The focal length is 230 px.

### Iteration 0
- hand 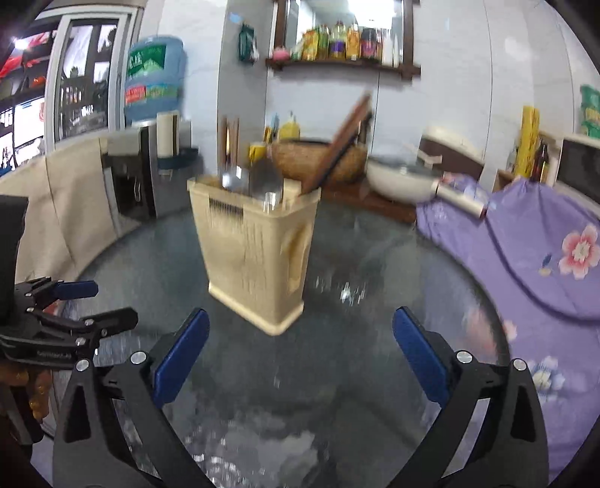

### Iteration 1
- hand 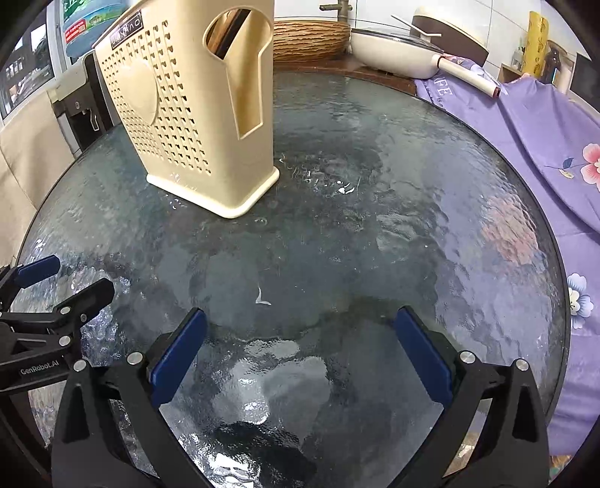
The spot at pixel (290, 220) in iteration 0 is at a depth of 19.5 centimeters.
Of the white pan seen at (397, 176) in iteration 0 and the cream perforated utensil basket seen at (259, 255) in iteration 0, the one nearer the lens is the cream perforated utensil basket.
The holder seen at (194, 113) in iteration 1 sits 9.5 centimeters from the camera.
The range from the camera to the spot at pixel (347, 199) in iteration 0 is 70.6 centimeters.
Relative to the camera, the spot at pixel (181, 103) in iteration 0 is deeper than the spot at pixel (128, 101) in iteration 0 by 20.2 centimeters.
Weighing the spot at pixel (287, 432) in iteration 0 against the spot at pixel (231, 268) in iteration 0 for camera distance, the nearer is the spot at pixel (287, 432) in iteration 0.
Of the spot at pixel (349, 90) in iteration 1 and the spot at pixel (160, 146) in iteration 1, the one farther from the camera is the spot at pixel (349, 90) in iteration 1.
